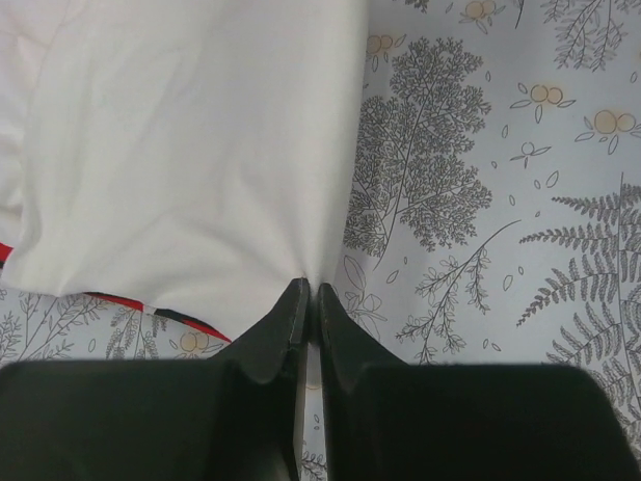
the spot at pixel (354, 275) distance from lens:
0.223 meters
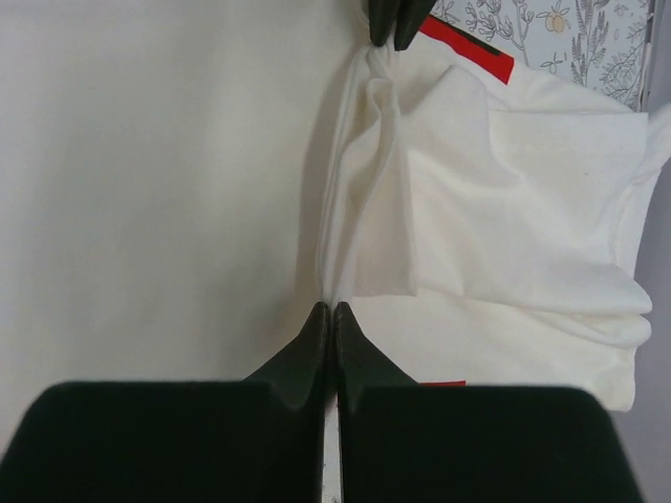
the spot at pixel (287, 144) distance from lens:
0.185 meters
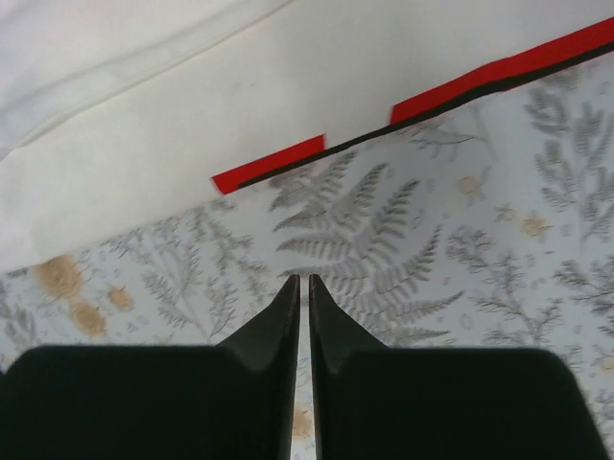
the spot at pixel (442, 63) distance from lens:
0.186 meters
